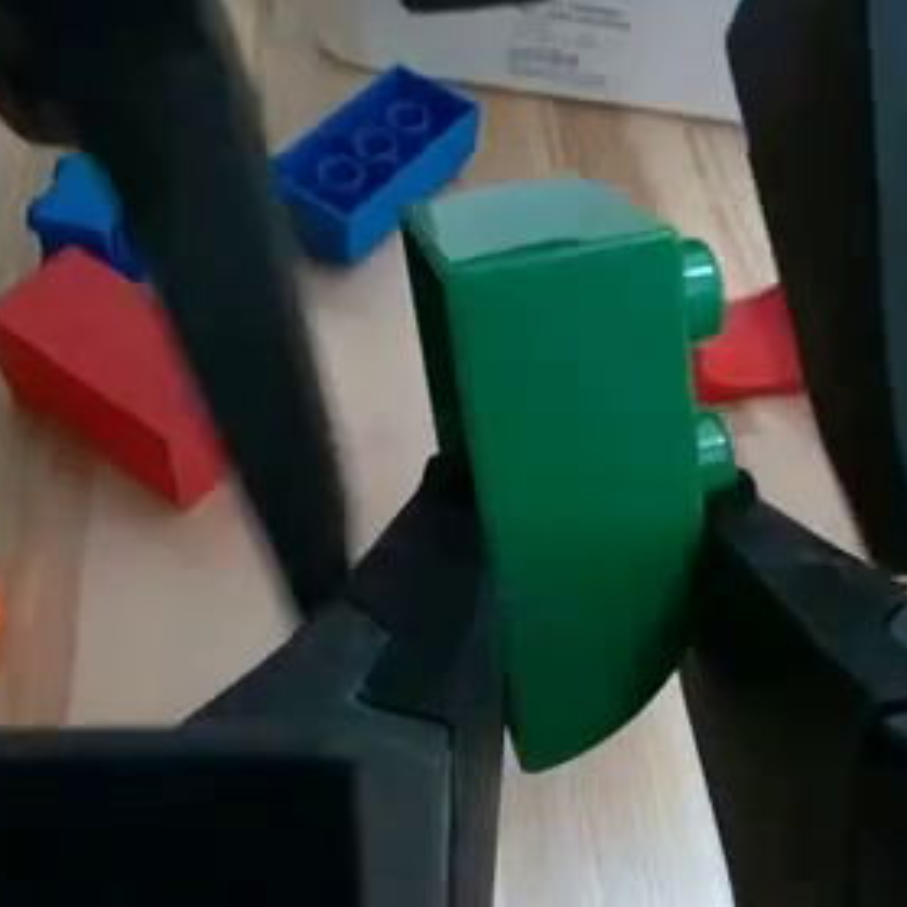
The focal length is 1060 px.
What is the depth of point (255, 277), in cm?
8.6
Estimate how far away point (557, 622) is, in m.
0.089
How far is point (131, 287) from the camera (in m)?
0.250
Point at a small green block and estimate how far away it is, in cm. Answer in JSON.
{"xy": [564, 290], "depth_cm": 8.3}
